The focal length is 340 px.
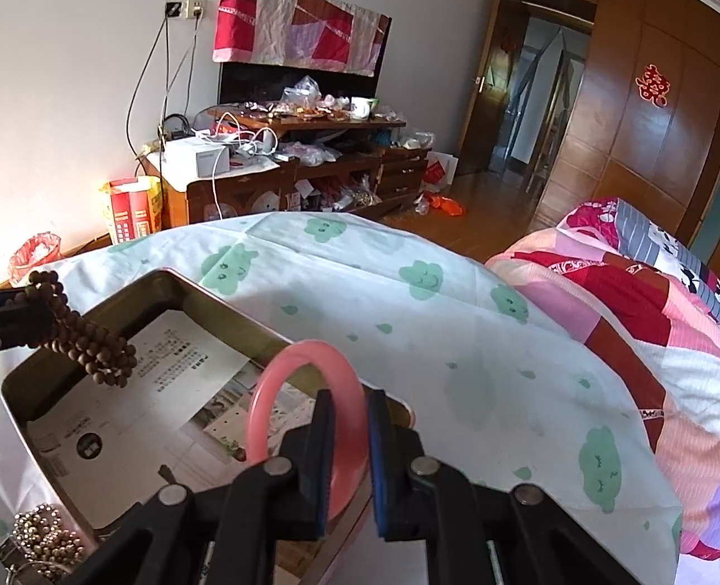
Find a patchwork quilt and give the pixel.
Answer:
(682, 335)

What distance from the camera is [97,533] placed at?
0.341ft

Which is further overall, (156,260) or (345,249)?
(345,249)

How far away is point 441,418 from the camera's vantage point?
216 mm

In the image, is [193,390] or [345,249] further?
[345,249]

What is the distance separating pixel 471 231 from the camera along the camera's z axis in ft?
6.789

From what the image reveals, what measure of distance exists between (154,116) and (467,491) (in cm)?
150.6

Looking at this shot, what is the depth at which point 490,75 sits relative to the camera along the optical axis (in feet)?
8.299

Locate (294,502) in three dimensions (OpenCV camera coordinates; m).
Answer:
(-0.014, 0.046, 0.065)

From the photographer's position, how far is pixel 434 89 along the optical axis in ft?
7.140

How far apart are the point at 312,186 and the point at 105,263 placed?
1286mm

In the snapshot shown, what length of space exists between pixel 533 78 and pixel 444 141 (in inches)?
94.44

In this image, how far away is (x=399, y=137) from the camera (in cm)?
168.1

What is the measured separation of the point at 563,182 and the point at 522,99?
1878 millimetres

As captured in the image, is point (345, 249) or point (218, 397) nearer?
point (218, 397)

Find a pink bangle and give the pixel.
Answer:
[291,364]

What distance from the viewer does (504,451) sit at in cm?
19.9

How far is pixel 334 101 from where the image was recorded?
129.2 cm

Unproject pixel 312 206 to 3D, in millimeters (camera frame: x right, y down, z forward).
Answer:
(-212, -386, 1497)
